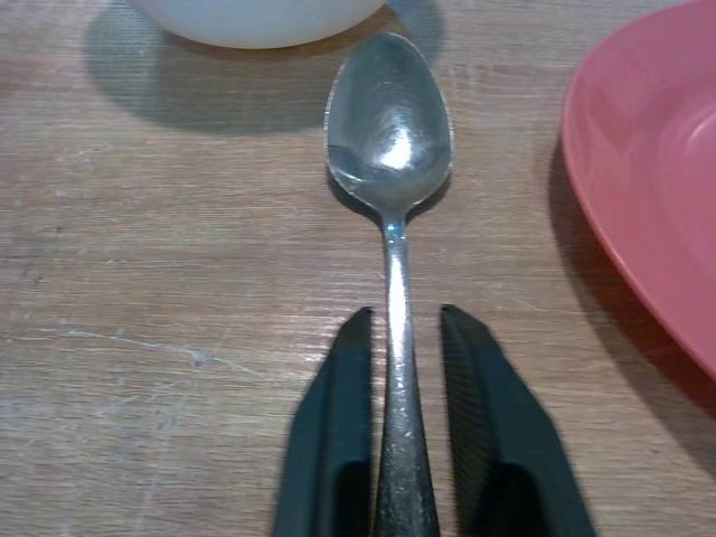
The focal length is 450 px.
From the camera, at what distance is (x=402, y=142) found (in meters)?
0.125

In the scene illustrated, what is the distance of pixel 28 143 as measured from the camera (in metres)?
0.143

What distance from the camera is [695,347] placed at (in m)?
0.086

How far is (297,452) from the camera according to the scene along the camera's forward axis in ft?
0.234

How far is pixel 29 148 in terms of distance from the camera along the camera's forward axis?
0.467ft

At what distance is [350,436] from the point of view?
68mm

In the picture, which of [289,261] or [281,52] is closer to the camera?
[289,261]

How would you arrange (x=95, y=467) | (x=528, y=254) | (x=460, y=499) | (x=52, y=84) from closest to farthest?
(x=460, y=499), (x=95, y=467), (x=528, y=254), (x=52, y=84)

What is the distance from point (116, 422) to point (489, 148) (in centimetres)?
12.4

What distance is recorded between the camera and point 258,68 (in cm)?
16.4

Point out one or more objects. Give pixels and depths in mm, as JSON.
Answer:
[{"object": "spoon", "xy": [389, 122], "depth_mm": 125}]

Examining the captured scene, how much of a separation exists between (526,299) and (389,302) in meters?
0.036

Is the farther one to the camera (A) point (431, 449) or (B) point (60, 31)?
(B) point (60, 31)

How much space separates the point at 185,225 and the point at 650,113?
0.471ft

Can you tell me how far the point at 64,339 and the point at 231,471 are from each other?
0.177 ft

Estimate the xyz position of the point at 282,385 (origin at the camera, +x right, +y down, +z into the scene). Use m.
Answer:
(-0.018, 0.029, 0.107)

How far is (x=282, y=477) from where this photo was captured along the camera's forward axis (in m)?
0.068

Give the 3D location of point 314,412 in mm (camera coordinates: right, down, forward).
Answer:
(-7, 24, 73)
